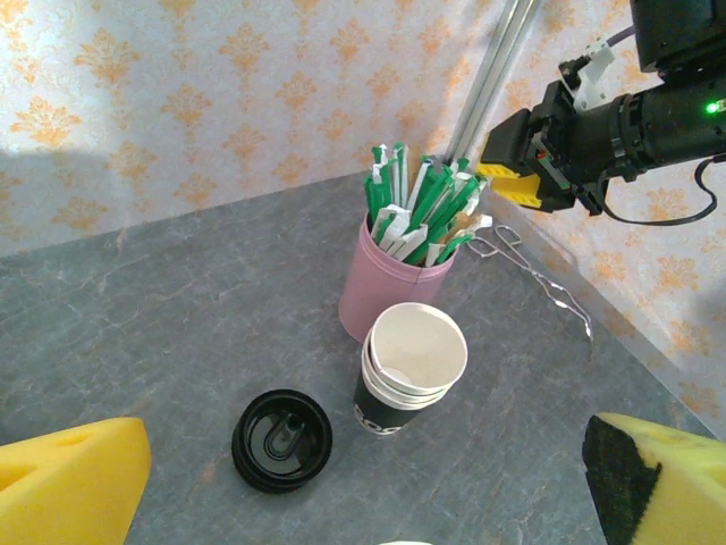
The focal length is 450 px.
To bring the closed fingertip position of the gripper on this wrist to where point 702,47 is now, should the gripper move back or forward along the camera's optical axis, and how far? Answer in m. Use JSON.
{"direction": "forward", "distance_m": 0.183}

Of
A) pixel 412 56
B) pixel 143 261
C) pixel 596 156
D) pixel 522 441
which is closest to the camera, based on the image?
pixel 596 156

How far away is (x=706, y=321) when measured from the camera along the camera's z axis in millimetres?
600

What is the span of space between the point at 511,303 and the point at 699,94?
1.284ft

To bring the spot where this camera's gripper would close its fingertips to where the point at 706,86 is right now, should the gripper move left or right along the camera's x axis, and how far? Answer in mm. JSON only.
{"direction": "right", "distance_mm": 218}

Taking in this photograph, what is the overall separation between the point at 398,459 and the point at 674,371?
1.537ft

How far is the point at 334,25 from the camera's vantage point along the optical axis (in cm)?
54.5

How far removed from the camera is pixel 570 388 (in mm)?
566

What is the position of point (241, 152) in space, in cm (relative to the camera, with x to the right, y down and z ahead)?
(-15.9, -16.5, 60.7)

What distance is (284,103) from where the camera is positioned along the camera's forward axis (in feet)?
1.927

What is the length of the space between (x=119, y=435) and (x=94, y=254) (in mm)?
549

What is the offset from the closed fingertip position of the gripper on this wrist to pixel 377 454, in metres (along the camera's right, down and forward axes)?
(0.019, 0.155, 0.372)

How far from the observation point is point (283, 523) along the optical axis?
0.408 meters

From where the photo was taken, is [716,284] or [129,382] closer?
[129,382]

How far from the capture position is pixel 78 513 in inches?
2.93

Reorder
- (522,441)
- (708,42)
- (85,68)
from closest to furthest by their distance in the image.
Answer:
(708,42) → (85,68) → (522,441)

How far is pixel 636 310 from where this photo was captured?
67.4 centimetres

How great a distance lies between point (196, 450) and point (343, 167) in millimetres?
482

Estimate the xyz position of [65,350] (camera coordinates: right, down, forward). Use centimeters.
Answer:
(-31.0, 8.1, 46.9)

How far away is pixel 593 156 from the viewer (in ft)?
1.100

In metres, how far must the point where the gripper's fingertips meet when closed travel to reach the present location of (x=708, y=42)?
0.331

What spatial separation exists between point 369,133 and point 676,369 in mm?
585

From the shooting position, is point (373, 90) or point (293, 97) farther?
point (373, 90)

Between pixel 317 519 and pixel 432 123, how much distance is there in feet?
2.085

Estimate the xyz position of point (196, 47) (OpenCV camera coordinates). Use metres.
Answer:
(-0.173, -0.244, 0.476)

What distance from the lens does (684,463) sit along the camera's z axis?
6.8cm

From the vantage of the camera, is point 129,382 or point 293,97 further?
point 293,97
